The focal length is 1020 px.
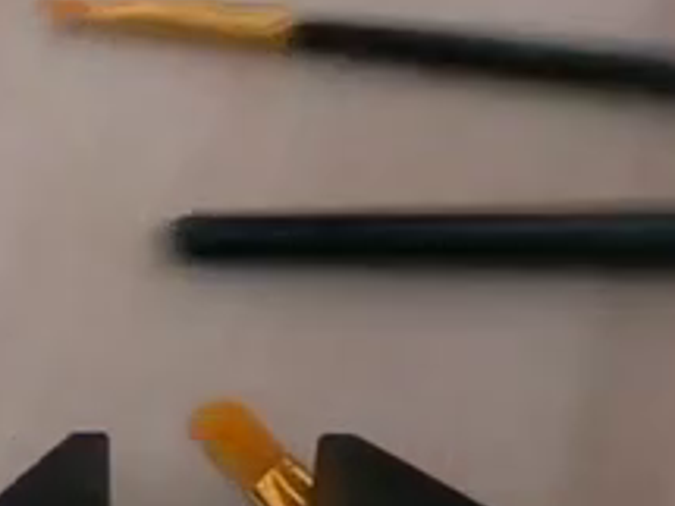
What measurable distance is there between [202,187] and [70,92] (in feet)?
0.072

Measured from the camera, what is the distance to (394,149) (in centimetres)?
13.0

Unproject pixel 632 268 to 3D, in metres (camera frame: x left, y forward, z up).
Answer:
(-0.033, 0.126, -0.002)

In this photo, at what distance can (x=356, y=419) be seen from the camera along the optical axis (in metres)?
0.119

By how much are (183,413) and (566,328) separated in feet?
0.147

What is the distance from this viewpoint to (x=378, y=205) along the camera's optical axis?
0.416 feet

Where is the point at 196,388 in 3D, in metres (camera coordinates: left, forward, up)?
(0.017, 0.118, -0.016)

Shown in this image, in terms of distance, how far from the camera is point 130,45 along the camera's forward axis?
0.434 feet

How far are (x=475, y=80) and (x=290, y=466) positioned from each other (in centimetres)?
5.3

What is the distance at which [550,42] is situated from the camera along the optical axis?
0.135 m

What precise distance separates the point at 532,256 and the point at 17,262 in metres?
0.061

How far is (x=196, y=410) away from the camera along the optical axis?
117mm

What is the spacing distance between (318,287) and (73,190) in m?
0.033

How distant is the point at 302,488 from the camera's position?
11.5 cm

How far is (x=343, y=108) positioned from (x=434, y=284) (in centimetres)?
2.5

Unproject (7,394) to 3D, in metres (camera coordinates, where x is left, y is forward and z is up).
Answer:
(0.039, 0.117, -0.017)

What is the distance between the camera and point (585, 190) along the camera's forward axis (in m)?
0.129

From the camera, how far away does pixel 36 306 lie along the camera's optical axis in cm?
12.0
